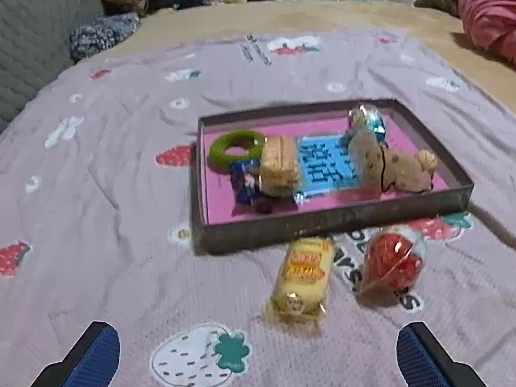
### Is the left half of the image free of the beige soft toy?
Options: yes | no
yes

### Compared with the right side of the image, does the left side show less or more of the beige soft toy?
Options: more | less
less

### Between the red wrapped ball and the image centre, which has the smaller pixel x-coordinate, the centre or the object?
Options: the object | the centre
the centre

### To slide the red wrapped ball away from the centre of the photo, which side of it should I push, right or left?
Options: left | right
left

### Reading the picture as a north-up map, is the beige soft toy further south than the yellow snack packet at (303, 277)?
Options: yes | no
no

